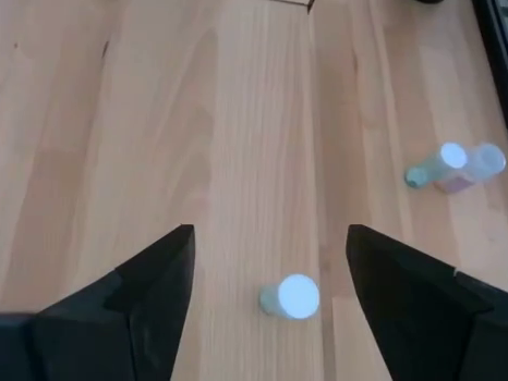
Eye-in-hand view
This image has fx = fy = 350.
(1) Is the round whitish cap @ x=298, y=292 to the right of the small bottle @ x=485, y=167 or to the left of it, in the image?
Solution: left
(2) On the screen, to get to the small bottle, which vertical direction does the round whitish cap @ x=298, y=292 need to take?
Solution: up
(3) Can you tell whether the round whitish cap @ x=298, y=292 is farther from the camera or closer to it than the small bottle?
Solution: closer
